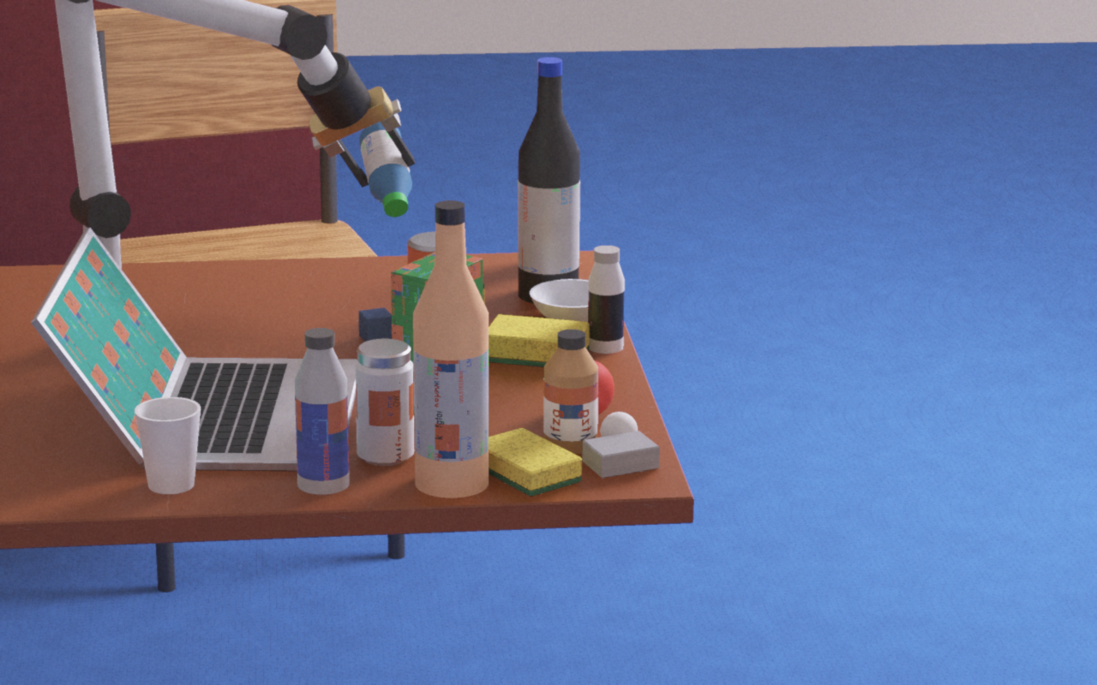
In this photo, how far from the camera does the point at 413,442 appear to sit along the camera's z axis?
106.06 inches

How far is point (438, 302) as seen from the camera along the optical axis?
254.3cm

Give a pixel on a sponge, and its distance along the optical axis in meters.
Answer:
[527,339], 2.950 meters

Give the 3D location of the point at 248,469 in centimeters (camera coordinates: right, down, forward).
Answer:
(-31.3, 13.3, 266.4)

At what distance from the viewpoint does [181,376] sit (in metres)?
2.889

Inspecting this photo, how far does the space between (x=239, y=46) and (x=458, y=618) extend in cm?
101.5

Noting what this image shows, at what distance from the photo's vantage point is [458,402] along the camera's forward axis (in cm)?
256.9

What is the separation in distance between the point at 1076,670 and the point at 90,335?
1760 millimetres

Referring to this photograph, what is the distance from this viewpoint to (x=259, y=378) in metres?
2.883

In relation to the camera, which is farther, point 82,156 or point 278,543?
point 278,543

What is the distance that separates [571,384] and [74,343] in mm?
520

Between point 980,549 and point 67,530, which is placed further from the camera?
point 980,549

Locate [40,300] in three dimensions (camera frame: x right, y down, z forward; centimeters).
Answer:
(-62.9, -5.1, 316.2)

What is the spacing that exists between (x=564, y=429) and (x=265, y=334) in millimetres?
509

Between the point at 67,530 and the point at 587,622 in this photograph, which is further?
the point at 587,622

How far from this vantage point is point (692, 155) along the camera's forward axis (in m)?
6.408

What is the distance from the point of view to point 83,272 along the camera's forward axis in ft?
9.174

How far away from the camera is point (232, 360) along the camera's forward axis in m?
2.937

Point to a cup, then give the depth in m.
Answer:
[169, 443], 2.582 m
